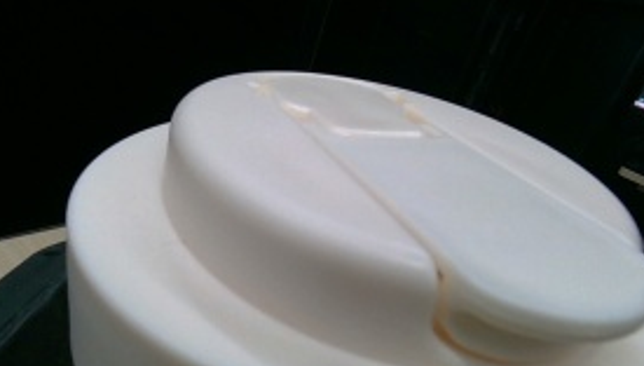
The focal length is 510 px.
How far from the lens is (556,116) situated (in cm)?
147.6

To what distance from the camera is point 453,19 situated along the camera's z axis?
4.752 feet

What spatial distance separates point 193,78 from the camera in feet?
4.490

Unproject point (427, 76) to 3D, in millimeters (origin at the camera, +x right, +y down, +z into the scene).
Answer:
(303, -307, 1520)

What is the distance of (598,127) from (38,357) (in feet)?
5.093

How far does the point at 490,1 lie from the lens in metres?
1.369

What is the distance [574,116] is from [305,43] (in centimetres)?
77.2

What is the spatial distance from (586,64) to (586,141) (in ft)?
0.663

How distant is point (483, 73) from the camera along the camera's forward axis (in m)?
1.540

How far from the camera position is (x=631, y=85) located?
4.694ft

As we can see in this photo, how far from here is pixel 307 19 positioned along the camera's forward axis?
1484mm

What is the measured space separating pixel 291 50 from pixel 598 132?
0.883 metres

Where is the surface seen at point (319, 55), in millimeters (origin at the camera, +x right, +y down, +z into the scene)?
(-9, -382, 1564)

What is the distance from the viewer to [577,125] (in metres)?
1.431

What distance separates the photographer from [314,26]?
58.82 inches

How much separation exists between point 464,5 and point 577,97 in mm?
389

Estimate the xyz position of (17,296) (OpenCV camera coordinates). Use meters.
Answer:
(-0.042, 0.015, 0.066)
